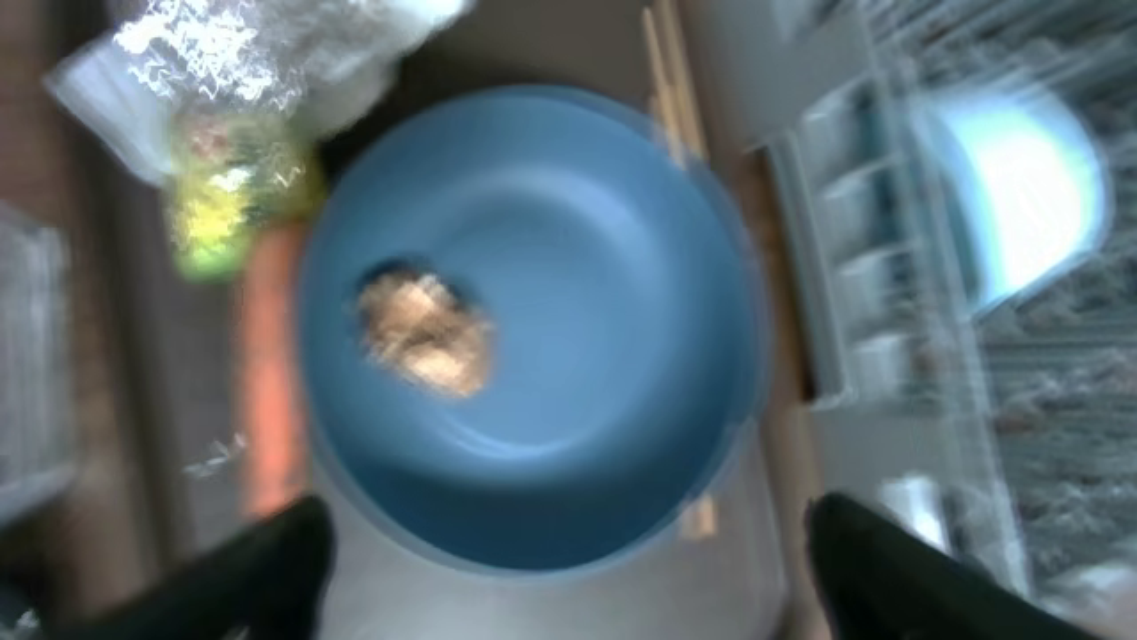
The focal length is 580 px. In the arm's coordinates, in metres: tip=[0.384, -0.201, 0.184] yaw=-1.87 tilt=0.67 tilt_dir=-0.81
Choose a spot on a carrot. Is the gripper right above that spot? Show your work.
Carrot: pixel (270, 393)
Where the gripper would land: (426, 436)
Error right in the picture ~ -0.062 m
Error up in the picture ~ 0.018 m
Picture right, in the arm's axes = (cos(yaw), sin(yaw)) = (cos(-1.87), sin(-1.87)) = (-0.295, -0.956)
Picture up, in the arm's axes = (-sin(yaw), cos(yaw)) = (0.956, -0.295)
Move = error right * picture right + error up * picture up = -0.062 * (-0.295, -0.956) + 0.018 * (0.956, -0.295) = (0.035, 0.054) m
Goal = tip + move = (0.384, -0.201) + (0.035, 0.054) = (0.419, -0.147) m
Distance to move = sqrt(0.035**2 + 0.054**2) = 0.064 m
Lined up (within 0.02 m)? 0.064 >= 0.02, so no
